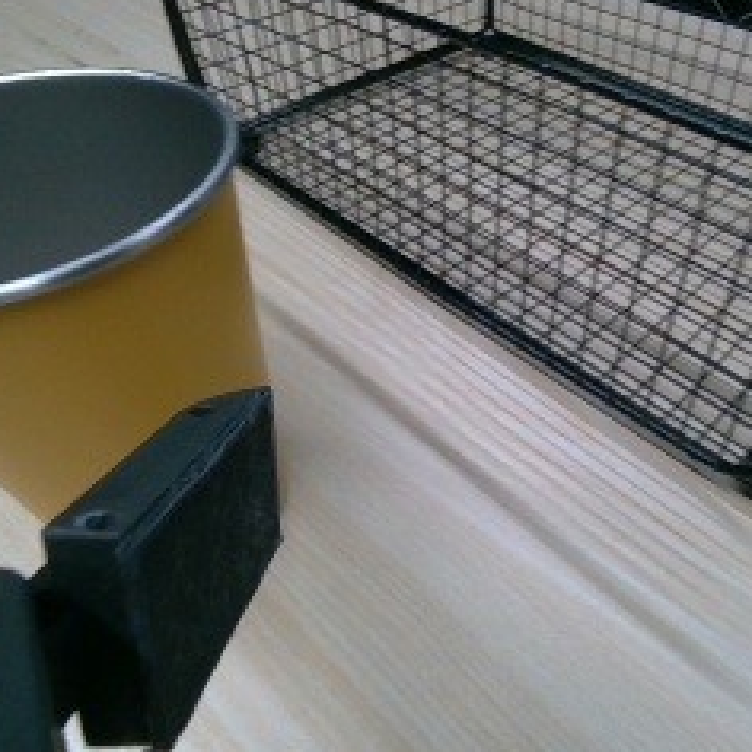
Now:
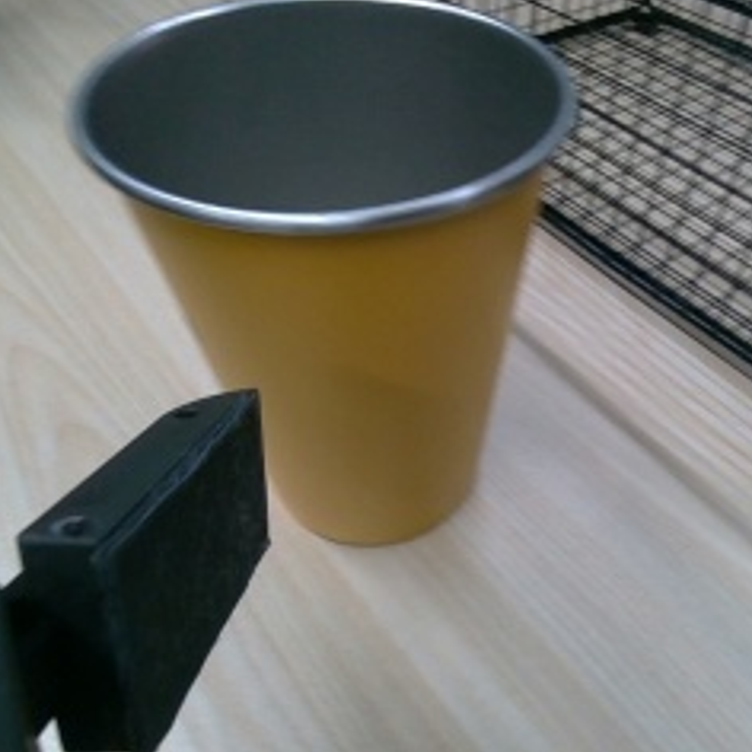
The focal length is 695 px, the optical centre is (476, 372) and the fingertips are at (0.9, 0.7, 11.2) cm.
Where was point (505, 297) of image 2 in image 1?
[242, 323]
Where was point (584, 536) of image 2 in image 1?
[387, 557]
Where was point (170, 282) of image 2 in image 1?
out of view
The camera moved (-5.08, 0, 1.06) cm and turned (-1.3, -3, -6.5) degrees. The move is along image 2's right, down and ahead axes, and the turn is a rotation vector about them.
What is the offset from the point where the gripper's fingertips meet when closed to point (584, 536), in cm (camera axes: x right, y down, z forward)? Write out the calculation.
In image 1: (387, 557)
Lens distortion: small
Without the rotation = (387, 557) rotated by (1.3, 3, 6.5) degrees = (405, 530)
Parallax in x = 405 - 584 = -179 px
Pixels from centre = 405 - 476 = -71 px
Depth = (focal length * move right - pixels from centre * move ahead) / parallax = (695 * (-5.08) - (-71) * 1.06) / (-179) = (-3530.6 - (-75.26)) / (-179) = -3455.34 / (-179) = 19.3 cm
Right of the camera = (x - centre x) * depth / focal length = (584 - 476) * 19.3 / 695 = 3.0 cm
Down from the camera = (y - centre y) * depth / focal length = (536 - 372) * 19.3 / 695 = 4.6 cm
Offset = (right, down, depth) - fingertips = (3.0, 4.6, 19.3) - (0.9, 0.7, 11.2) = (2.1, 3.9, 8.1) cm
Between the fingers? no
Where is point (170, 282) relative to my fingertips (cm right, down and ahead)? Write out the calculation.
In image 1: out of view, so can't triangulate
Depth by eye: about 12.0 cm
Right of the camera = (x - centre x) * depth / focal length = (170 - 476) * 12.0 / 695 = -5.3 cm
Down from the camera = (y - centre y) * depth / focal length = (282 - 372) * 12.0 / 695 = -1.6 cm
Offset = (right, down, depth) - fingertips = (-5.3, -1.6, 12.0) - (0.9, 0.7, 11.2) = (-6.2, -2.3, 0.8) cm
Between the fingers? no
